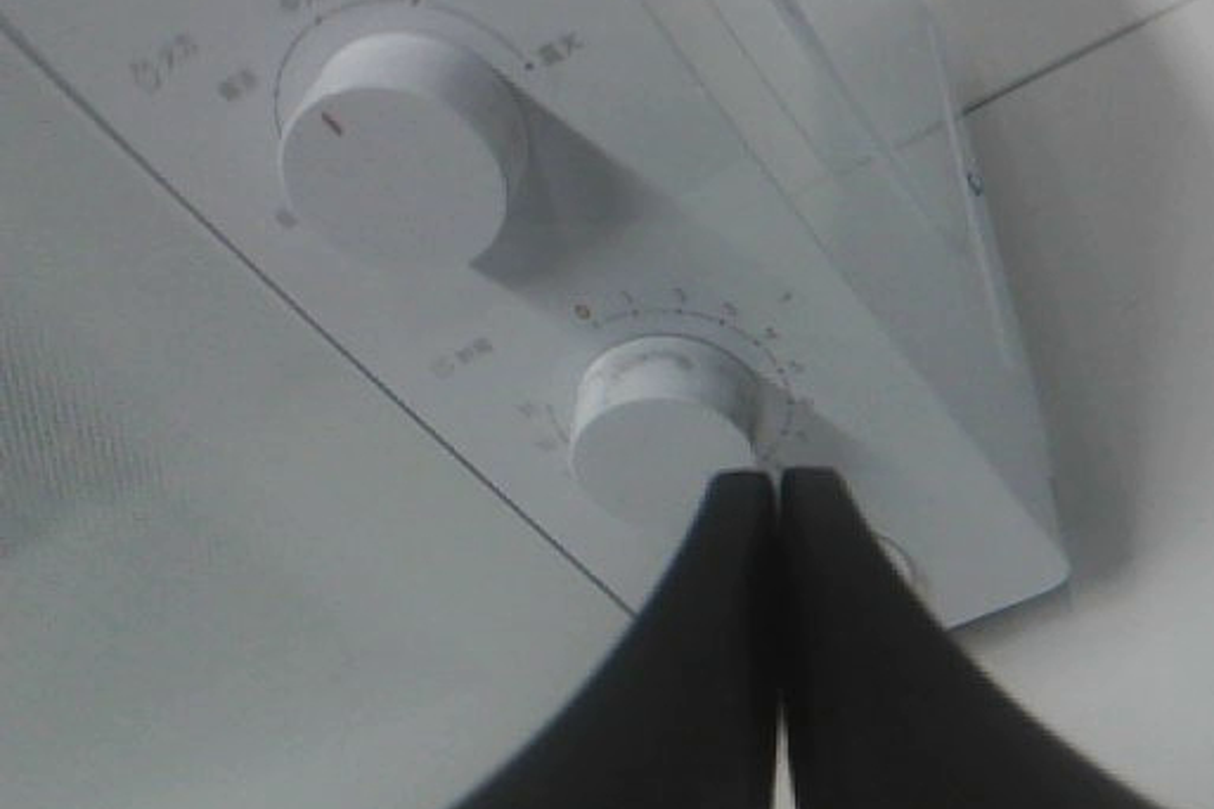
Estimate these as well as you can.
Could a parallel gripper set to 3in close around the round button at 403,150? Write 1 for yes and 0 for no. 1
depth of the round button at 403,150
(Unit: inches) 7.4in.
